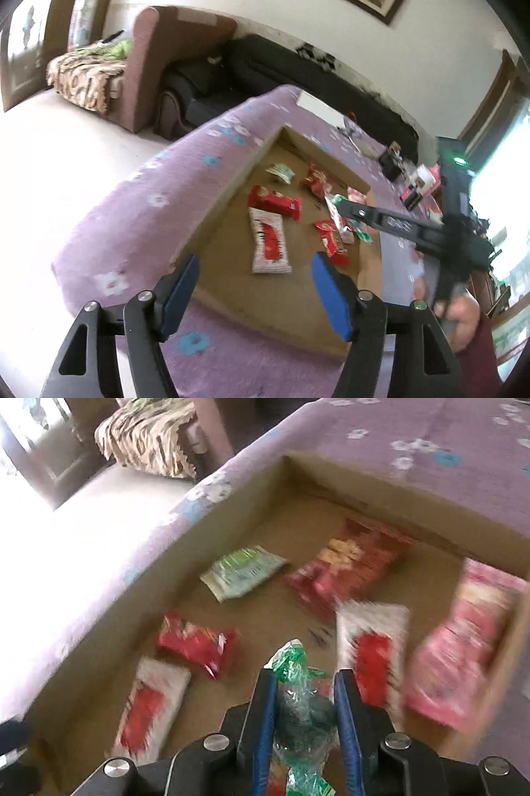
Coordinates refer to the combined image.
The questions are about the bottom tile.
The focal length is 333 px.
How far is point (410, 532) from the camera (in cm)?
20.9
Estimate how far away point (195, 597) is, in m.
0.222
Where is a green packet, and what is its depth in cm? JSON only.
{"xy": [243, 568], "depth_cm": 20.6}
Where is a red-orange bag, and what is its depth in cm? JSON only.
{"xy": [348, 558], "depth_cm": 19.0}
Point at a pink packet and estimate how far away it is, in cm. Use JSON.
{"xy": [467, 653], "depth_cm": 14.8}
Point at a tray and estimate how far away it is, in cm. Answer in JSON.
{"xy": [402, 497], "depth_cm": 19.9}
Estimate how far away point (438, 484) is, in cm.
24.2
